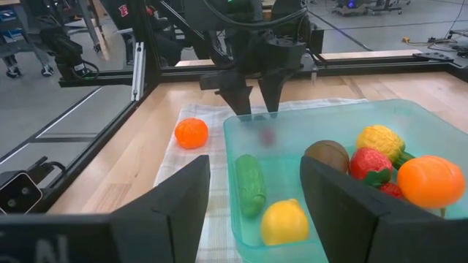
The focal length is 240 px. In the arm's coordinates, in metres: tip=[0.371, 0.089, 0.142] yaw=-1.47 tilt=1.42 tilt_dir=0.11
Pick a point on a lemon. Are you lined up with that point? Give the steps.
Lemon: pixel (285, 223)
Where the gripper would land if lowered vertically: below the image
Error right in the image ≈ 0.026 m
Error up in the image ≈ 0.054 m
Image right, in the arm's axes = (cos(yaw), sin(yaw)) = (cos(-1.47), sin(-1.47)) = (0.101, -0.995)
Image up, in the arm's axes = (-sin(yaw), cos(yaw)) = (0.995, 0.101)
Move = error right * image right + error up * image up = 0.026 * (0.101, -0.995) + 0.054 * (0.995, 0.101) = (0.056, -0.020) m
Goal = tip + move = (0.371, 0.089) + (0.056, -0.020) = (0.427, 0.069) m
Distance to move = sqrt(0.056^2 + (-0.020)^2) = 0.059 m
Lined up (within 0.02 m)? 0.059 >= 0.02, so no
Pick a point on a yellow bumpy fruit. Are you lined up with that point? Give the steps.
Yellow bumpy fruit: pixel (377, 138)
Where the gripper would land if lowered vertically: below the image
Error right in the image ≈ 0.162 m
Error up in the image ≈ 0.164 m
Image right, in the arm's axes = (cos(yaw), sin(yaw)) = (cos(-1.47), sin(-1.47)) = (0.101, -0.995)
Image up, in the arm's axes = (-sin(yaw), cos(yaw)) = (0.995, 0.101)
Move = error right * image right + error up * image up = 0.162 * (0.101, -0.995) + 0.164 * (0.995, 0.101) = (0.180, -0.145) m
Goal = tip + move = (0.371, 0.089) + (0.180, -0.145) = (0.551, -0.056) m
Distance to move = sqrt(0.180^2 + (-0.145)^2) = 0.231 m
Lined up (within 0.02 m)? 0.231 >= 0.02, so no
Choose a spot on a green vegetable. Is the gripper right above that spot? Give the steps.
Green vegetable: pixel (251, 183)
Where the gripper would land if lowered vertically: below the image
Error right in the image ≈ 0.000 m
Error up in the image ≈ 0.117 m
Image right, in the arm's axes = (cos(yaw), sin(yaw)) = (cos(-1.47), sin(-1.47)) = (0.101, -0.995)
Image up, in the arm's axes = (-sin(yaw), cos(yaw)) = (0.995, 0.101)
Move = error right * image right + error up * image up = 0.000 * (0.101, -0.995) + 0.117 * (0.995, 0.101) = (0.116, 0.012) m
Goal = tip + move = (0.371, 0.089) + (0.116, 0.012) = (0.487, 0.101) m
Distance to move = sqrt(0.116^2 + 0.012^2) = 0.117 m
Lined up (within 0.02 m)? 0.117 >= 0.02, so no
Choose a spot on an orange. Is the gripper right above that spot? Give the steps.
Orange: pixel (191, 132)
Where the gripper would land if lowered vertically: below the image
Error right in the image ≈ -0.083 m
Error up in the image ≈ 0.229 m
Image right, in the arm's axes = (cos(yaw), sin(yaw)) = (cos(-1.47), sin(-1.47)) = (0.101, -0.995)
Image up, in the arm's axes = (-sin(yaw), cos(yaw)) = (0.995, 0.101)
Move = error right * image right + error up * image up = -0.083 * (0.101, -0.995) + 0.229 * (0.995, 0.101) = (0.219, 0.106) m
Goal = tip + move = (0.371, 0.089) + (0.219, 0.106) = (0.590, 0.195) m
Distance to move = sqrt(0.219^2 + 0.106^2) = 0.243 m
Lined up (within 0.02 m)? 0.243 >= 0.02, so no
